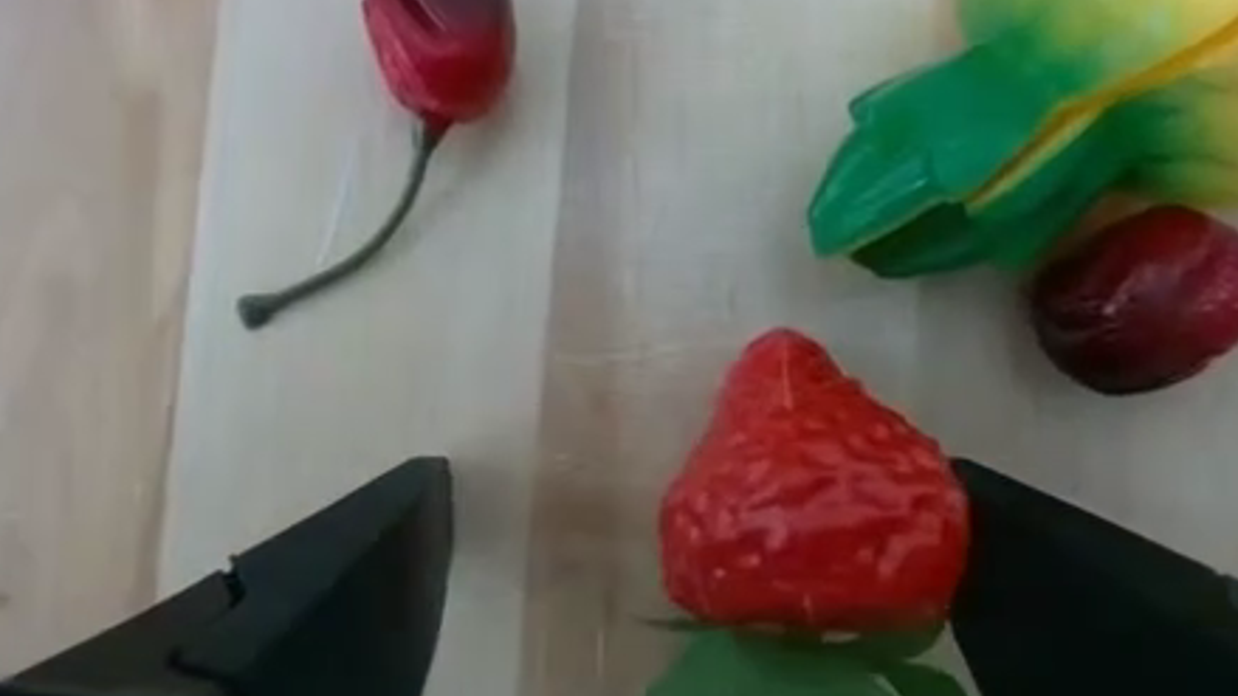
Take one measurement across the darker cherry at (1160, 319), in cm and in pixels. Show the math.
Physical size ≈ 1.9 cm
Endpoints: (1103, 230), (1195, 372)
Apparent size = √((1195 - 1103)² + (372 - 230)²) = 169 px
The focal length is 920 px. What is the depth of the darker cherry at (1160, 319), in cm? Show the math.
Distance from the camera = focal length · physical size / apparent size = 920 · 1.9 / 169 = 10.3 cm
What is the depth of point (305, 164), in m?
0.112
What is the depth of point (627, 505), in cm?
11.2
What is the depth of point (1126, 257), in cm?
10.0
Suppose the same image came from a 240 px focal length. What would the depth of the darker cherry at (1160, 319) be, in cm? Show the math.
Distance from the camera = focal length · physical size / apparent size = 240 · 1.9 / 169 = 2.7 cm
